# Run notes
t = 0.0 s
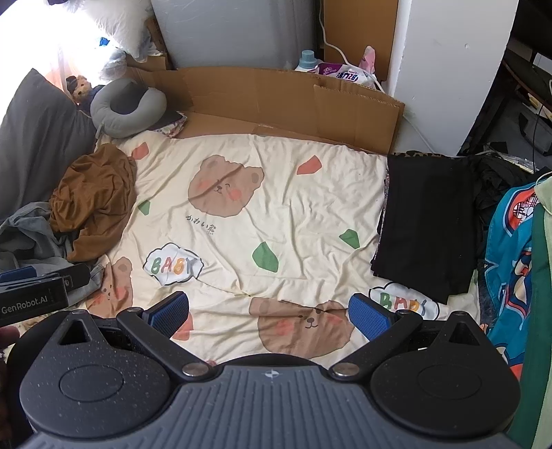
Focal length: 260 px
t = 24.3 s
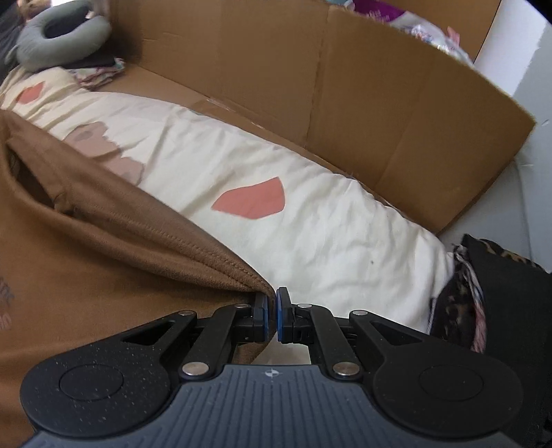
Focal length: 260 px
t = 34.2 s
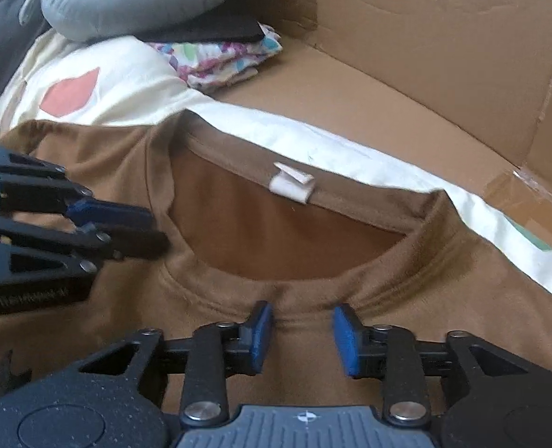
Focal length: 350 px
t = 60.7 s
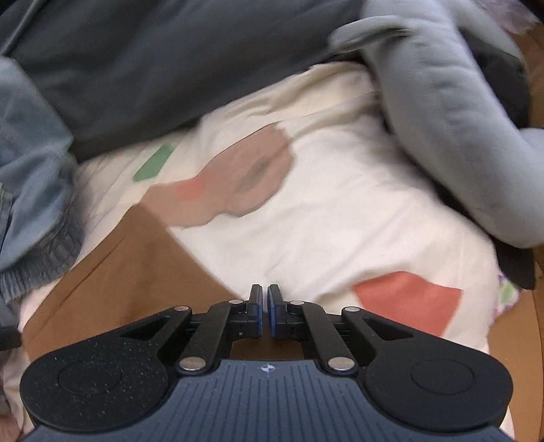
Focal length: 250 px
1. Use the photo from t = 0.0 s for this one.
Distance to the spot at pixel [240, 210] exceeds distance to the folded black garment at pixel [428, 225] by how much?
about 16.8 centimeters
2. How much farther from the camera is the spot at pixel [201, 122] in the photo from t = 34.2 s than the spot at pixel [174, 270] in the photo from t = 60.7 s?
8.0 centimeters
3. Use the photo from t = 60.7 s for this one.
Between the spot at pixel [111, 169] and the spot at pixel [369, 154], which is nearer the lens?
the spot at pixel [369, 154]
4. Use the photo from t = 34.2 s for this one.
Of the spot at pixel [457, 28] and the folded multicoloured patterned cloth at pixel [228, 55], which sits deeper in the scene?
the folded multicoloured patterned cloth at pixel [228, 55]
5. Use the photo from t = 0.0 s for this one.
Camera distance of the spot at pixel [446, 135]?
about 55.8 centimeters
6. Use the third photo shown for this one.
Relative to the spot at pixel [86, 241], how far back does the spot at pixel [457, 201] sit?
about 4.7 centimeters
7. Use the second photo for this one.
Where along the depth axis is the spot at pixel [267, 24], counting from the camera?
about 26.9 centimeters
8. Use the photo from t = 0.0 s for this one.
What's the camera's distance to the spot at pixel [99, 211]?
about 65.7 centimeters
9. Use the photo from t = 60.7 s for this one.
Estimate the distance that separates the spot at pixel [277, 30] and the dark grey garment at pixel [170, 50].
about 9.4 centimeters
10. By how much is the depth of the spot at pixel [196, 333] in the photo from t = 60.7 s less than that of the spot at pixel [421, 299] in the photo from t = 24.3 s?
16.2 centimeters
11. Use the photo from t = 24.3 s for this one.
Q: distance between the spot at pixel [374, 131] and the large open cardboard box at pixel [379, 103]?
about 3.9 centimeters
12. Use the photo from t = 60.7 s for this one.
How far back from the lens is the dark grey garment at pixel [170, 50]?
about 16.7 centimeters
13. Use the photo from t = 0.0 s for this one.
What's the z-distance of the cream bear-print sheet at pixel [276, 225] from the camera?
about 64.6 centimeters
